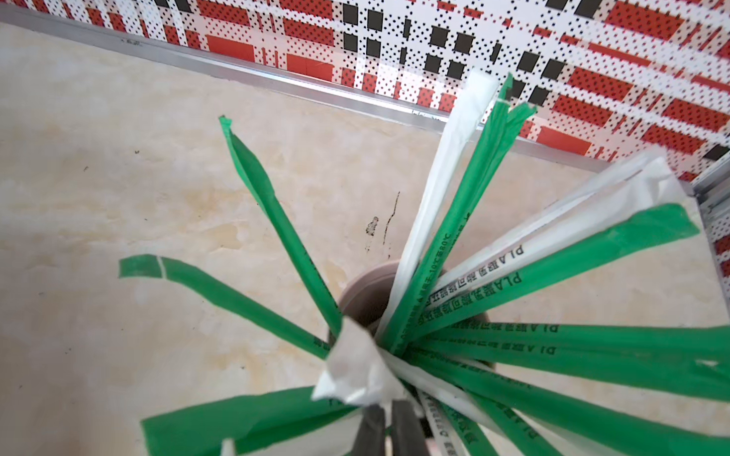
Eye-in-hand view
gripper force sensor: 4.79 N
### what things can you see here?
a bunch of green and white paper-wrapped straws in a round holder, a beige marbled surface, a red, black and white patterned panel, and dark gripper tips at the bottom edge.

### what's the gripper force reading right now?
4.79 N

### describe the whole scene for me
the camera looks down on a round container packed with wrapped sticks that look like straws, some in green wrappers and some in white, fanning out in all directions. it sits on a beige, marbled surface with a few dark marks on it. a plaid-like patterned panel with a shiny strip along its base runs across the top.

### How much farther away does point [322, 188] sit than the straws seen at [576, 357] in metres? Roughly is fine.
0.24

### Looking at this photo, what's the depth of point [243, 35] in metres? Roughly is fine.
0.48

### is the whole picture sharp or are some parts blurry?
it's not sharp all over, since the white wrapper tip and gripper near the bottom center are blurry while the surface behind is clearer.

